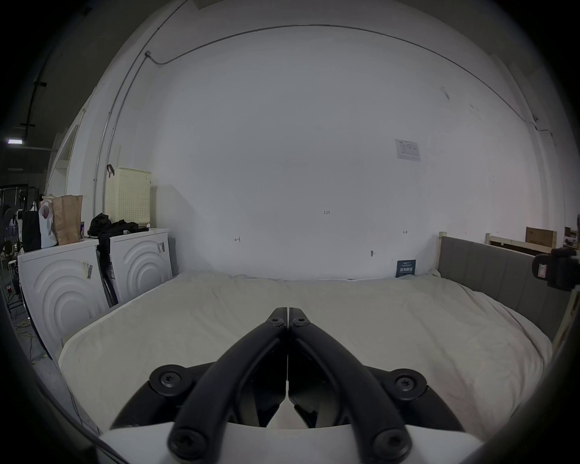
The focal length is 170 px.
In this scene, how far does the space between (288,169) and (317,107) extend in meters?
0.57

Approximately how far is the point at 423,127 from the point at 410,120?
0.14 metres

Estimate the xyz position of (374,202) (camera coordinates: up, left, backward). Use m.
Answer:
(0.217, -0.593, -1.109)

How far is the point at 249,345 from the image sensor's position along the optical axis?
0.217 ft

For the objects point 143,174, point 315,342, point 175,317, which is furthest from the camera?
point 143,174

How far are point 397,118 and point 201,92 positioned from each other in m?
1.78

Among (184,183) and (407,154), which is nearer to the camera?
(407,154)

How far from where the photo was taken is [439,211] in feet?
3.43

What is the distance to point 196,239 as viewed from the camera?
128.0 centimetres

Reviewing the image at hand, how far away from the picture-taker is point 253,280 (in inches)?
42.65

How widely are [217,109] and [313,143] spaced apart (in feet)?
2.96

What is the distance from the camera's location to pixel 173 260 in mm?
1330

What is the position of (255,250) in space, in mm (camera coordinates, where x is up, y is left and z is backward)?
(-128, 250, -1229)

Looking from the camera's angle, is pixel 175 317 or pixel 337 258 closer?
pixel 175 317

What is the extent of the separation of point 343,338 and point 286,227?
2.662ft

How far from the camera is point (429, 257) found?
108.7 centimetres

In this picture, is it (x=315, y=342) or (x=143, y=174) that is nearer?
(x=315, y=342)

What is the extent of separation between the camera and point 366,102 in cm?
102.6

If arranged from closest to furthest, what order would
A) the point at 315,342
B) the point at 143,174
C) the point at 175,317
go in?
the point at 315,342 → the point at 175,317 → the point at 143,174

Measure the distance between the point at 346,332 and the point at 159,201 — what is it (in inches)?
68.63

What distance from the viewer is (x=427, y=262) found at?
1.09m

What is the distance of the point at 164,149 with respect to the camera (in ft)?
4.09

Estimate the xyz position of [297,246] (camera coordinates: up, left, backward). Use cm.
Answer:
(-9.3, -5.2, -119.1)
